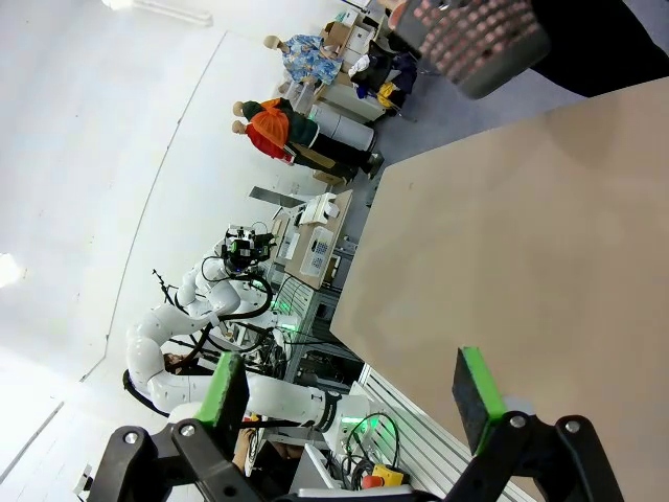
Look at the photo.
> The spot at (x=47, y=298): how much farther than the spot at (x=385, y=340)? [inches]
115.2
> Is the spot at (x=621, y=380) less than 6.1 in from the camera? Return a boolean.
false
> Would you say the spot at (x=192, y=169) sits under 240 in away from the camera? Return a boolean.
true
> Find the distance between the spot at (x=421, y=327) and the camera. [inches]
30.3
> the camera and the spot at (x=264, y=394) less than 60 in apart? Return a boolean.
true
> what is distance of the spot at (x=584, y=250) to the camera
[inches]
17.5
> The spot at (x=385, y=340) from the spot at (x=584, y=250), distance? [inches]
21.3
